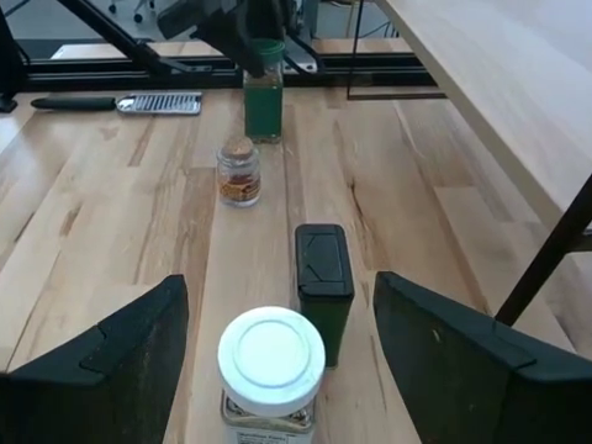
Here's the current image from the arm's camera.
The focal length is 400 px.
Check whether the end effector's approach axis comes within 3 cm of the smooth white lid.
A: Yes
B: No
B: No
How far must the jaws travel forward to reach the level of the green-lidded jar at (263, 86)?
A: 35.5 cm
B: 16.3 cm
A: 35.5 cm
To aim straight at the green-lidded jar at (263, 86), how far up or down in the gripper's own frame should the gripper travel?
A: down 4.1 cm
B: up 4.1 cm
B: up 4.1 cm
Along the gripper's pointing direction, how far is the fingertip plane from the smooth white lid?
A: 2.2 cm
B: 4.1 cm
B: 4.1 cm
